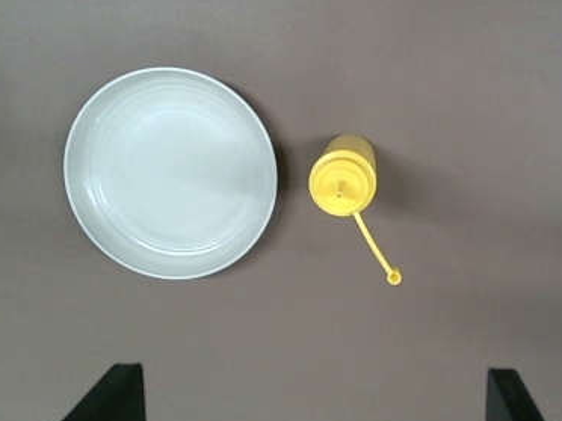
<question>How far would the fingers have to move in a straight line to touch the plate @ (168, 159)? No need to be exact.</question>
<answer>Around 43 centimetres, I'd say.</answer>
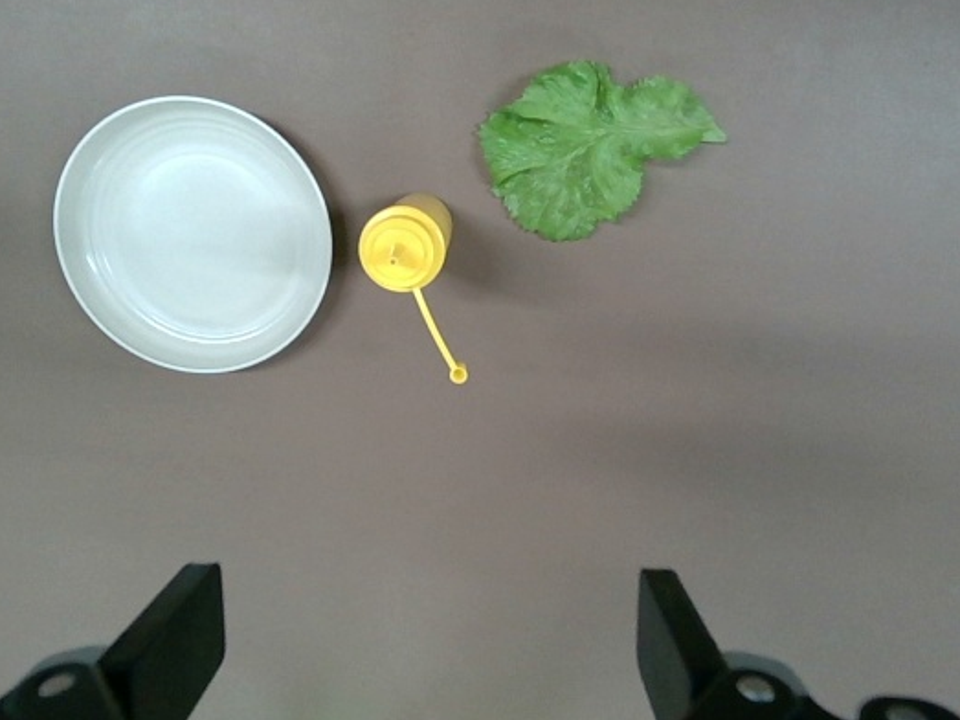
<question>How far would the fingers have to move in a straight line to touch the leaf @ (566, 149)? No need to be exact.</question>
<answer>Around 39 centimetres, I'd say.</answer>
